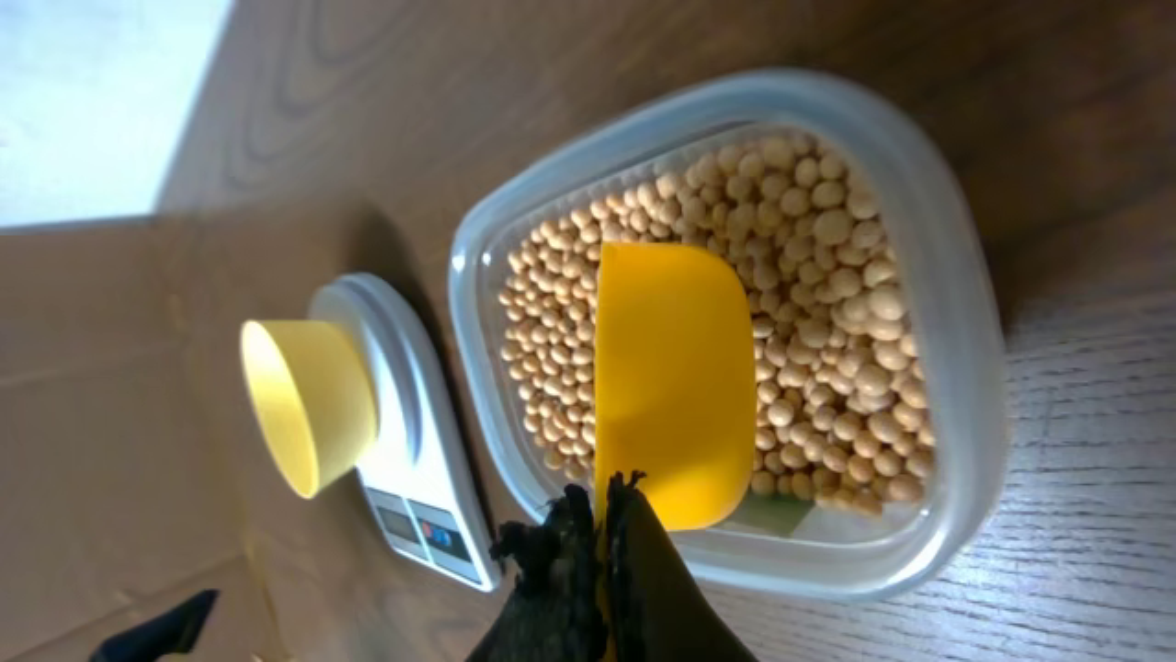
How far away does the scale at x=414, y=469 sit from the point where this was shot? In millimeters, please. About 393 mm from the camera.
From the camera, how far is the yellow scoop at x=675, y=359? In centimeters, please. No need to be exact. Roughly 12 cm from the viewpoint.
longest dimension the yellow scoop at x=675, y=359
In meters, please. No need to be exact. close to 0.06 m
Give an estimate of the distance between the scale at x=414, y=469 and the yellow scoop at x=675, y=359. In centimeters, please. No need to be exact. I get 32 cm.
